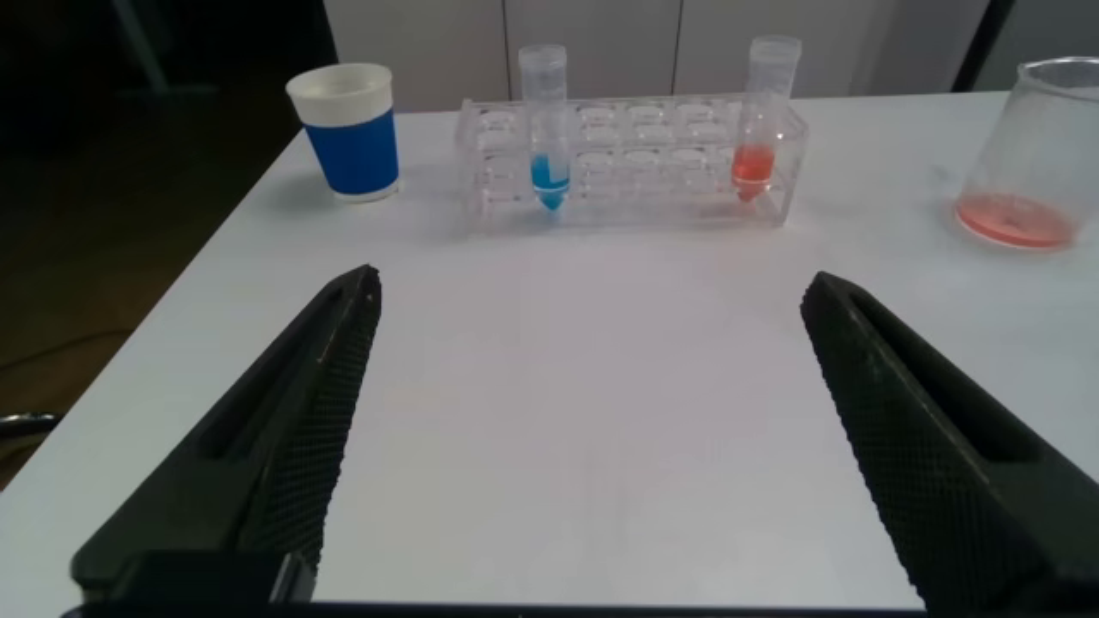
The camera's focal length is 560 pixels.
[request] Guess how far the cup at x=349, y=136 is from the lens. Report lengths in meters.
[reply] 0.421 meters from the camera.
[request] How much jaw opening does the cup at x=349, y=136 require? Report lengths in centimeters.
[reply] The cup at x=349, y=136: about 6.3 centimeters.
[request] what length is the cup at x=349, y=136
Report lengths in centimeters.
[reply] Around 10.7 centimeters, longest side.
